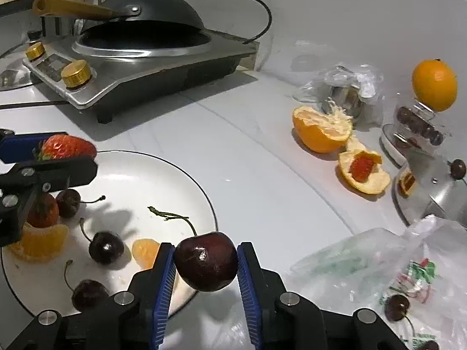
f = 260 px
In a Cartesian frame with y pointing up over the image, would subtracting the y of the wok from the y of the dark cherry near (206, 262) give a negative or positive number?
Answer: Negative.
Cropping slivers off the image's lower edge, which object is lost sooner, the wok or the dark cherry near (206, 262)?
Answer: The dark cherry.
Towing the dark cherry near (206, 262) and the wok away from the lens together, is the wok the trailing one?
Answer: No.
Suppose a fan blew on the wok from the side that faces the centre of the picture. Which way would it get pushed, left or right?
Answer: Left.
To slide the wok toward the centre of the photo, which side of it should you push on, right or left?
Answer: Left.
